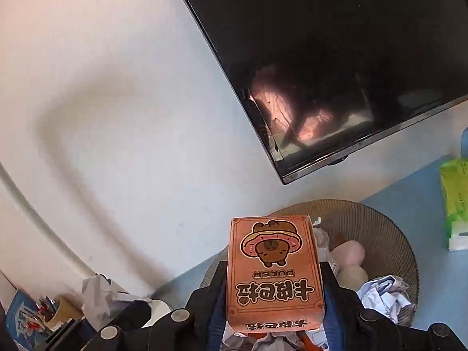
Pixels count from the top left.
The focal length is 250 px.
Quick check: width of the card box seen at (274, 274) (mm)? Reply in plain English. Measured across, the card box seen at (274, 274) comes to 39mm.
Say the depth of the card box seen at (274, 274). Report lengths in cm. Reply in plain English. The distance from the camera to the card box seen at (274, 274) is 9.7cm.
